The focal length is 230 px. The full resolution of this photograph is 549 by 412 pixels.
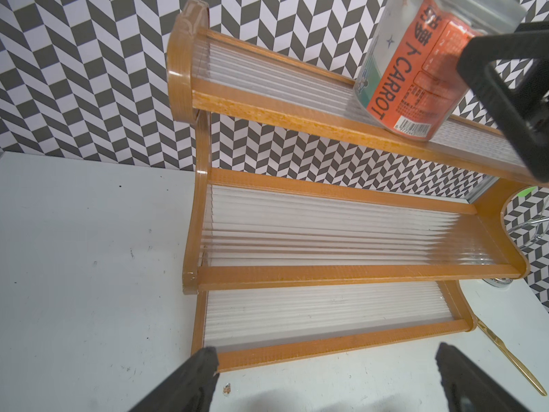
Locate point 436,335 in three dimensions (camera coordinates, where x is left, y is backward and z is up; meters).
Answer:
(-0.290, -0.357, -0.217)

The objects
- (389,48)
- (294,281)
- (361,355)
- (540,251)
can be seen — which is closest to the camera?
(389,48)

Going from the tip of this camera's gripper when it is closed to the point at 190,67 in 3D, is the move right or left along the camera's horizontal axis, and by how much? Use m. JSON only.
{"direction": "left", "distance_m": 0.059}

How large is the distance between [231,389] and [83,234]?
0.302 metres

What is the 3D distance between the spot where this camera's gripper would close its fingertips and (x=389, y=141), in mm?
143

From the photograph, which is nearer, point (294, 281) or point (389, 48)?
point (389, 48)

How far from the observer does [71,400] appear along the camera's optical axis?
276 millimetres

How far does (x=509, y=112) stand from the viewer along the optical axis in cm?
11.1

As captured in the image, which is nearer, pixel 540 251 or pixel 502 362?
pixel 502 362

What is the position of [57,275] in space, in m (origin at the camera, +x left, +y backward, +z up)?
(0.278, -0.355, -0.088)

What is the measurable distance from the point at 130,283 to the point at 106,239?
0.273ft

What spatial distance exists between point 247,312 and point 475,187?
0.797 m

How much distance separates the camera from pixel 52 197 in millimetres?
429

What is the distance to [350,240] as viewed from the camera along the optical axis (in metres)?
0.290

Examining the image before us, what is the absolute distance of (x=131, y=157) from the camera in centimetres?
50.9

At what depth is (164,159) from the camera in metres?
0.517

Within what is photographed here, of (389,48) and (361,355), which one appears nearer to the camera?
(389,48)

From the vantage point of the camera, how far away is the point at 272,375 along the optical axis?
309 mm

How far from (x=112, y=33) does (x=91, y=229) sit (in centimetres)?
26.6

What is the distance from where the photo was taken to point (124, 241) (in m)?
0.400

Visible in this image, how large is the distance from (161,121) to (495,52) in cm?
48.0

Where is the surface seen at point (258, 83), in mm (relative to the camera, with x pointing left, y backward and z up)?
(9, -170, 79)

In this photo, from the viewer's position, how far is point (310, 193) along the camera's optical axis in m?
0.314

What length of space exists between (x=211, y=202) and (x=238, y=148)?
25.9 cm

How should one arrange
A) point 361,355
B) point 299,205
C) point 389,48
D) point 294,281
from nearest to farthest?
1. point 389,48
2. point 294,281
3. point 299,205
4. point 361,355

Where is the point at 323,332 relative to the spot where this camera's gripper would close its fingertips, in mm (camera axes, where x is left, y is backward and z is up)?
(-62, -260, -134)

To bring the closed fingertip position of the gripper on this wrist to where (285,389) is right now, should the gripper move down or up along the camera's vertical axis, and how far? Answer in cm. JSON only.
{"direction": "down", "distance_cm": 17.7}
